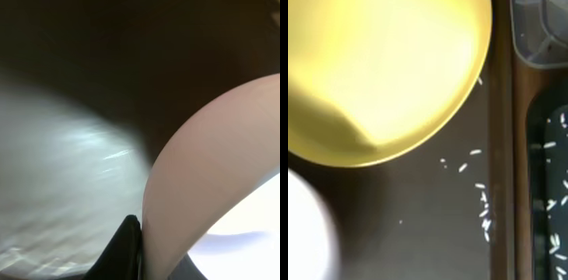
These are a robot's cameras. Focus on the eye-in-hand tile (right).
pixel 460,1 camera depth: 311 mm.
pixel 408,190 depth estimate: 308 mm.
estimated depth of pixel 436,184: 304 mm.
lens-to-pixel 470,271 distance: 295 mm.
